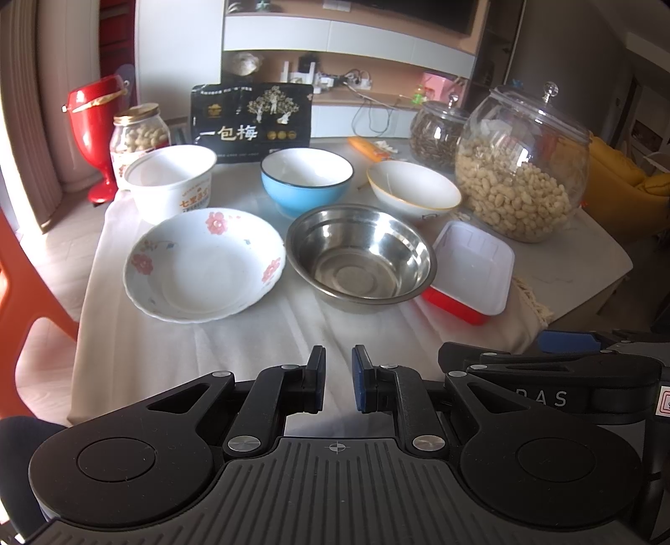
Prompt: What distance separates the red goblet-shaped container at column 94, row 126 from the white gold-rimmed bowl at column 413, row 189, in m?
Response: 1.200 m.

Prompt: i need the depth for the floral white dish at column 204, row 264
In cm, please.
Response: 36.3 cm.

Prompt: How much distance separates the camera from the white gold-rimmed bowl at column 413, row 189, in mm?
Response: 517 mm.

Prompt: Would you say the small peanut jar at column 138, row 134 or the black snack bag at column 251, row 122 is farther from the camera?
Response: The black snack bag.

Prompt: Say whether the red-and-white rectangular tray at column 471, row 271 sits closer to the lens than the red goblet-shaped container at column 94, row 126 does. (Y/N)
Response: Y.

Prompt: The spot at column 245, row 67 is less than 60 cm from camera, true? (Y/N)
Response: N.

